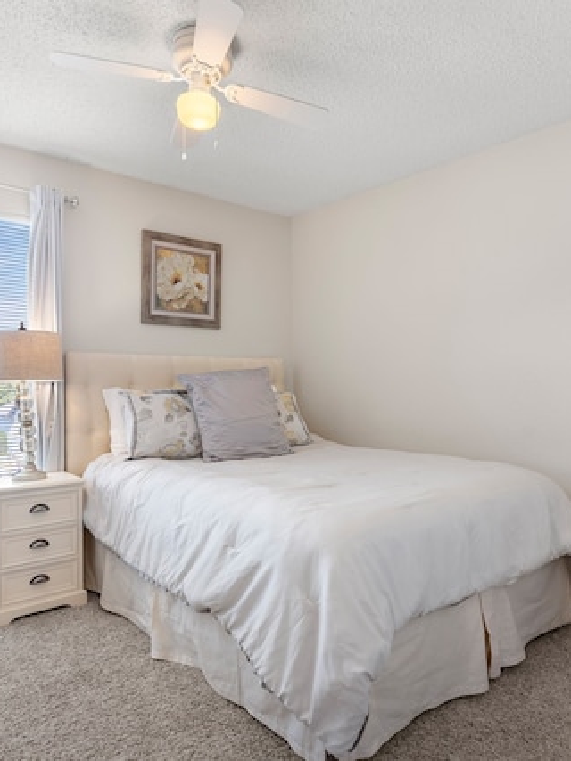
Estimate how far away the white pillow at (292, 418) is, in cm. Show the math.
Edge pixels: (281, 391), (302, 445)
True size ≈ 38.1 cm
Size in the image = √((302 − 281)² + (445 − 391)²) = 58 px
Focal length ≈ 540 px
Depth = focal length × true size / size in the image = 540 × 38.1 / 58 = 354.7 cm
